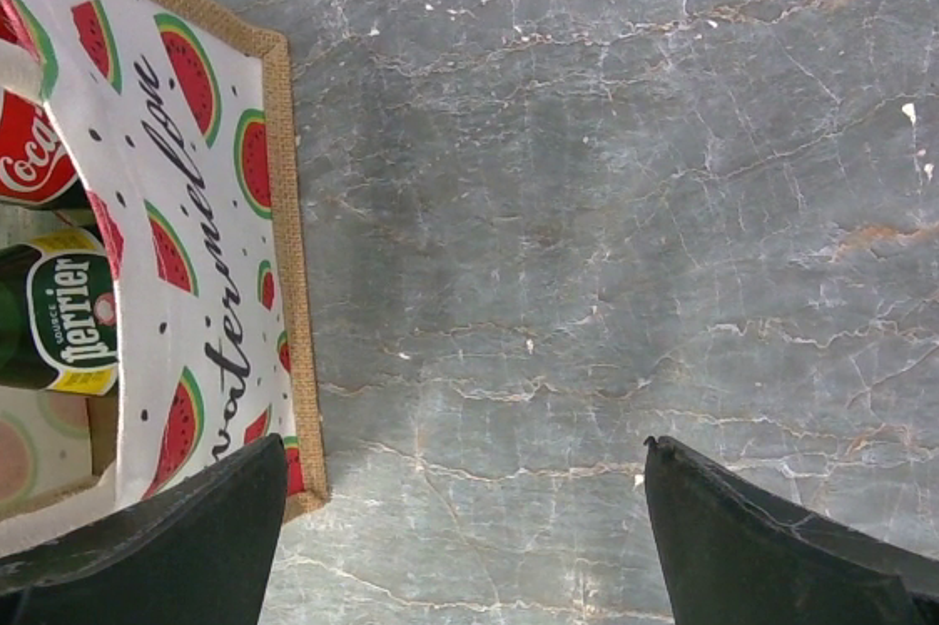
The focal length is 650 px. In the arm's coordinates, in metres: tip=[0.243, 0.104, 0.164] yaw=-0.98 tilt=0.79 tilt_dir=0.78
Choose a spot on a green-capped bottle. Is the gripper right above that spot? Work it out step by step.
Green-capped bottle: pixel (27, 311)
Spot straight below the gripper: (525, 382)
Error right in the image: about -0.132 m
Error up in the image: about 0.033 m
Image right, in the arm's axes = (cos(yaw), sin(yaw)) = (cos(-0.98), sin(-0.98)) = (0.557, -0.830)
Image up, in the arm's axes = (-sin(yaw), cos(yaw)) = (0.830, 0.557)
Move = error right * image right + error up * image up = -0.132 * (0.557, -0.830) + 0.033 * (0.830, 0.557) = (-0.046, 0.128) m
Target = tip + move = (0.243, 0.104) + (-0.046, 0.128) = (0.197, 0.232) m
Length of the move = sqrt((-0.046)^2 + 0.128^2) = 0.136 m
Lined up (within 0.02 m)? 0.136 >= 0.02, so no
